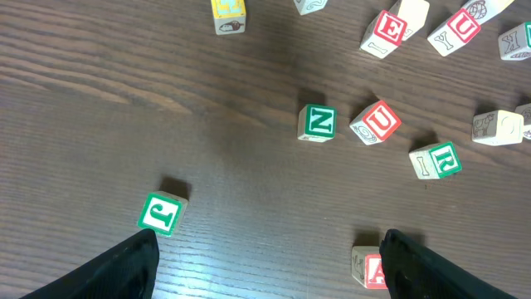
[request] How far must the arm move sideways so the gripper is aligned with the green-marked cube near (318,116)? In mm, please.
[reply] With respect to the gripper tips, the lateral displacement of the green-marked cube near (318,116) is 47 mm right.
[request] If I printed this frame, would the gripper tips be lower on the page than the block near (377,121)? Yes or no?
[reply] Yes.
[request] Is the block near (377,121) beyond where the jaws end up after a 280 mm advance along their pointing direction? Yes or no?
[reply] no
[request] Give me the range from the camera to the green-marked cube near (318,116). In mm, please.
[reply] Judging by eye, the green-marked cube near (318,116) is 250 mm from the camera.
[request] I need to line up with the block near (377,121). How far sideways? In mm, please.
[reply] The left/right displacement of the block near (377,121) relative to the tool tip is 105 mm right.
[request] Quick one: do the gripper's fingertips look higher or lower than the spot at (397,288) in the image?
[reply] In the image, the gripper's fingertips appear higher than the spot at (397,288).
